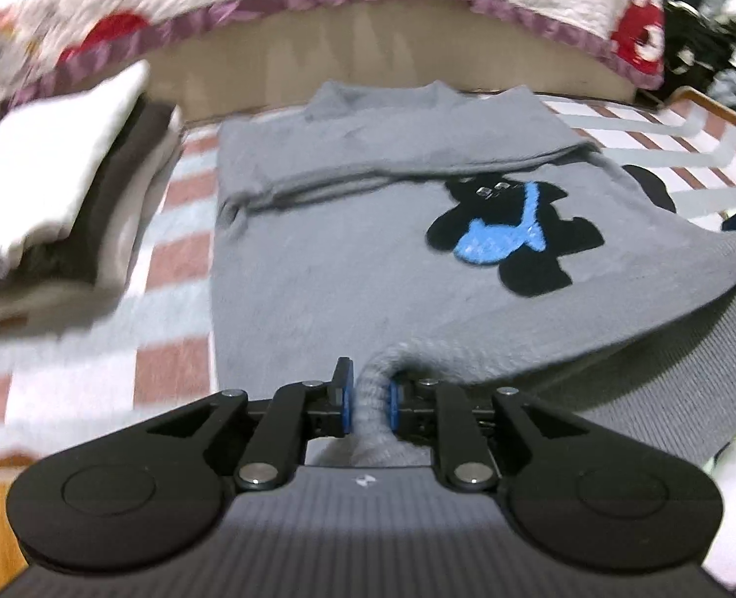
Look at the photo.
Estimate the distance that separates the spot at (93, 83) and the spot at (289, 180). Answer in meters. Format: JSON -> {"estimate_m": 0.474}
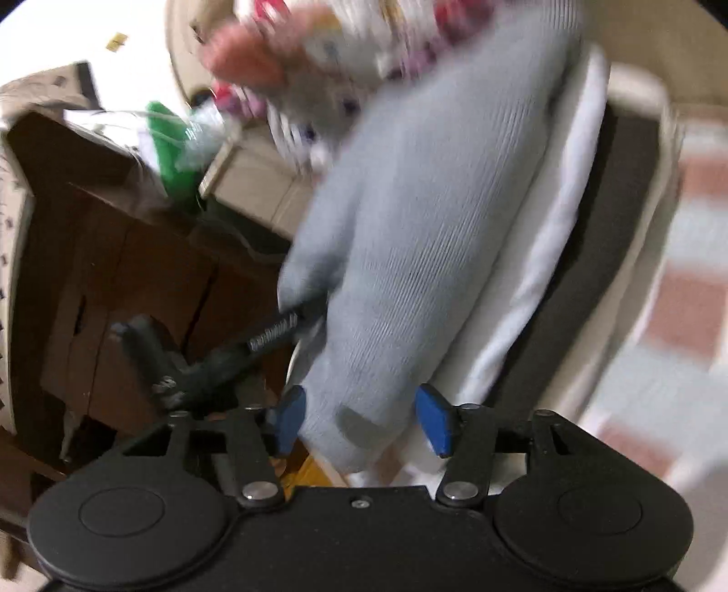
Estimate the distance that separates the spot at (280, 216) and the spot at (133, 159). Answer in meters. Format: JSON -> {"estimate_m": 0.370}
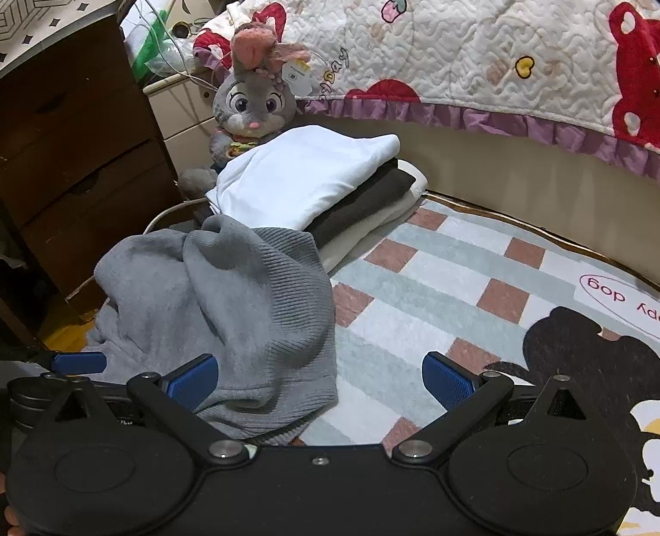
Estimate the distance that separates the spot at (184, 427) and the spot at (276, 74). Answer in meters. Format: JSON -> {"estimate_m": 0.741}
